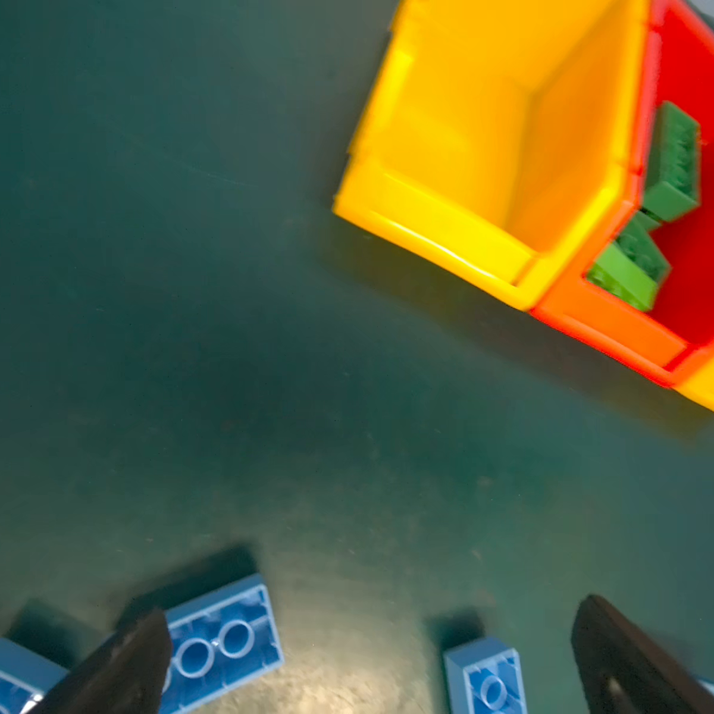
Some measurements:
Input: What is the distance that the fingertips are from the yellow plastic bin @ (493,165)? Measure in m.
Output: About 0.271 m straight-line.
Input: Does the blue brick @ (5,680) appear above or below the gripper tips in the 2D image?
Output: The blue brick @ (5,680) appears below the gripper tips in the 2D image.
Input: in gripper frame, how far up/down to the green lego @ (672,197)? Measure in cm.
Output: It's 7.5 cm up.
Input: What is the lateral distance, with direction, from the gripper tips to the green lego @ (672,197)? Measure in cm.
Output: Probably 20.0 cm to the right.
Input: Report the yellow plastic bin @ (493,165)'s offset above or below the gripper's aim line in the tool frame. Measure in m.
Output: Move the gripper 0.092 m up.
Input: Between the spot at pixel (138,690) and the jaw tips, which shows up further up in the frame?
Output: In the frame, the jaw tips appear further up.
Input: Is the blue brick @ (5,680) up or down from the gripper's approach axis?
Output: Move down.
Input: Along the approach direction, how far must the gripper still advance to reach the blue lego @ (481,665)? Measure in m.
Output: 0.058 m ahead.
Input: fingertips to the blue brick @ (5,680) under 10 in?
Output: Yes.
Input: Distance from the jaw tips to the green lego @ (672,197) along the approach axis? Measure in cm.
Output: I'd say 21.3 cm.
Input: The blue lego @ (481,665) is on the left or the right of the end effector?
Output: Right.
